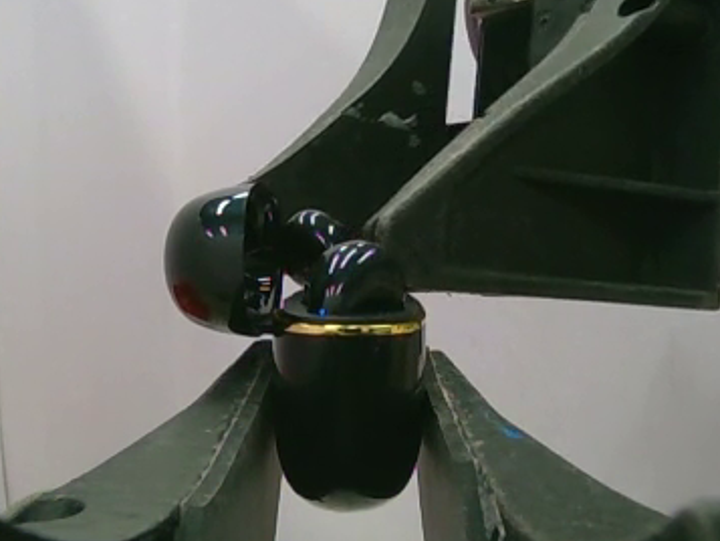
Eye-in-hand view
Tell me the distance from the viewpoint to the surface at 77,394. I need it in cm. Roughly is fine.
about 93 centimeters
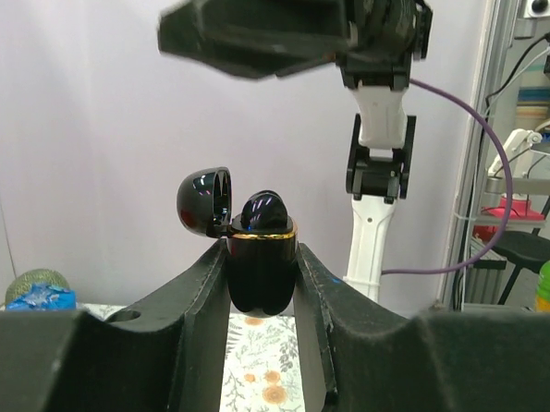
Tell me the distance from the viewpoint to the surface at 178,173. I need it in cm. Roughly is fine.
about 79 centimeters
